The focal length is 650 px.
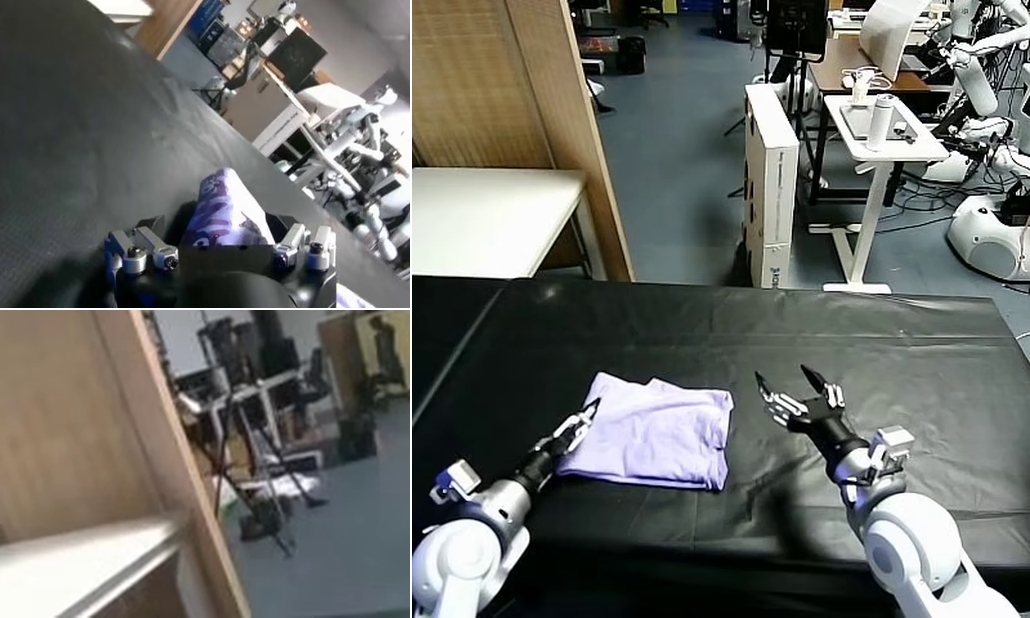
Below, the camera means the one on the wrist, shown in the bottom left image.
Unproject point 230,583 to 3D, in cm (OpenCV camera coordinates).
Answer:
(5.1, 23.4, 124.8)

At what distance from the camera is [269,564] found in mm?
3419

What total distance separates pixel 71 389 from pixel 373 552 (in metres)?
1.88

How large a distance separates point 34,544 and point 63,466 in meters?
0.26

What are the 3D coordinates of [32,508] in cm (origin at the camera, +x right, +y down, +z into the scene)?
(-47.4, 12.8, 182.8)

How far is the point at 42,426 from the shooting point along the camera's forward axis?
175.8 cm

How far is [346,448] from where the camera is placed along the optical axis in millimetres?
5496

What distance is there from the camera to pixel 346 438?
549.0 cm

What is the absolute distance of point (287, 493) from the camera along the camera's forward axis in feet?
15.24

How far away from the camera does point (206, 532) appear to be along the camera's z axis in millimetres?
1252

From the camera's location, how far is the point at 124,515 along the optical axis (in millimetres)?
1753

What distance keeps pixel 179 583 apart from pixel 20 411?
0.70 metres

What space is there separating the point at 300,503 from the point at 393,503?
2.804ft

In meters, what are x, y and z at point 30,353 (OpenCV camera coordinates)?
(-0.440, -0.276, 1.713)

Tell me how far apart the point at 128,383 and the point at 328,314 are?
6.34 m

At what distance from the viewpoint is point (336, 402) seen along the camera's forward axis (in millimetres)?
7218

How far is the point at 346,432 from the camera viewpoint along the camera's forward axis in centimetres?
549.3

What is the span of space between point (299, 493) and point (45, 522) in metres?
2.86
